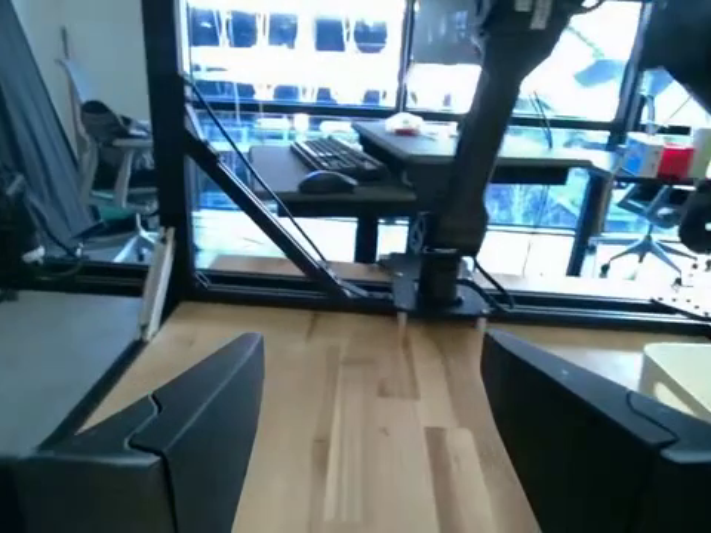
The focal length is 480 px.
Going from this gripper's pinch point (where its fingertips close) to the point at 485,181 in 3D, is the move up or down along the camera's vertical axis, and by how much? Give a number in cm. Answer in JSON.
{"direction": "up", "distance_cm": 11.9}

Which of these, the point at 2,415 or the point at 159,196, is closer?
the point at 2,415

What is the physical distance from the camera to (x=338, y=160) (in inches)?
47.33

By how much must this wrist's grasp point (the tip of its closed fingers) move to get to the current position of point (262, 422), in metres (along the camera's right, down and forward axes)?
(-0.094, 0.130, 0.342)

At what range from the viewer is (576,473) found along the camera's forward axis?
2.89 inches

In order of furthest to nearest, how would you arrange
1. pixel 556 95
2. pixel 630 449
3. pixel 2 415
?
pixel 556 95 > pixel 2 415 > pixel 630 449

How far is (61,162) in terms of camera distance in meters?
2.775

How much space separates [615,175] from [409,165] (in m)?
1.543

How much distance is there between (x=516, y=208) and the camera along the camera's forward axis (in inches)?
131.32

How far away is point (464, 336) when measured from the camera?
0.629m

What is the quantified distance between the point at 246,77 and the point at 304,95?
418mm

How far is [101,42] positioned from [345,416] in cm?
327.9

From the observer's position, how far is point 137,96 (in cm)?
301.5

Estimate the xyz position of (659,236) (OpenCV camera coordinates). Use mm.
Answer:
(1901, -190, 3063)

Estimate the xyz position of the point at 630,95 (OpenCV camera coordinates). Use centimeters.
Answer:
(184.1, -114.9, 327.7)

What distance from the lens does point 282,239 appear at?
0.636 meters

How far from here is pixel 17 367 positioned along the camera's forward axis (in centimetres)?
52.0

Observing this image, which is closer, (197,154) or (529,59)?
(529,59)

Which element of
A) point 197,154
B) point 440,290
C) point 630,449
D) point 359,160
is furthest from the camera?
point 359,160

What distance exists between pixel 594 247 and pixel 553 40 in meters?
2.510

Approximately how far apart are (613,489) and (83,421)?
1.578ft

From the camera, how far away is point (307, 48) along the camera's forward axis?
10.643ft

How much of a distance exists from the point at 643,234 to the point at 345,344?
10.272ft

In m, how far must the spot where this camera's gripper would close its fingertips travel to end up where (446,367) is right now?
0.472

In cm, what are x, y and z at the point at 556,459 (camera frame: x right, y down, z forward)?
(3.2, 3.1, 7.9)

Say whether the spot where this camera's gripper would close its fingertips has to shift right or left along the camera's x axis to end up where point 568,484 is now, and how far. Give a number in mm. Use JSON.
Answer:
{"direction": "right", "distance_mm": 27}

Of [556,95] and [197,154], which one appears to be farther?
[556,95]
